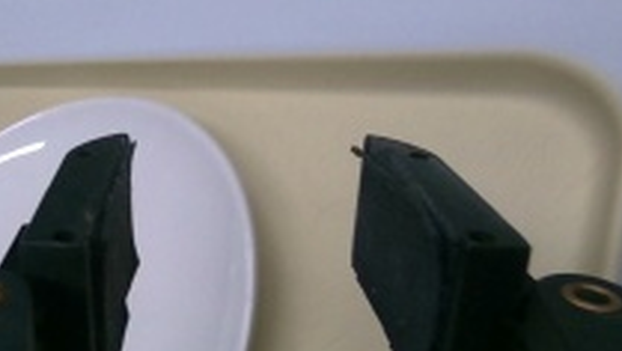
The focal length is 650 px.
In the depth comparison of point (459, 298) and point (191, 218), the closer one is point (459, 298).
A straight line from point (191, 218) to point (459, 298) would be 15.9 centimetres long.
The distance between the lens and point (531, 287) is 7.9 centimetres.
The scene depth at point (456, 298) is 7.8 centimetres.
The scene depth at point (188, 28) is 30.0 centimetres.
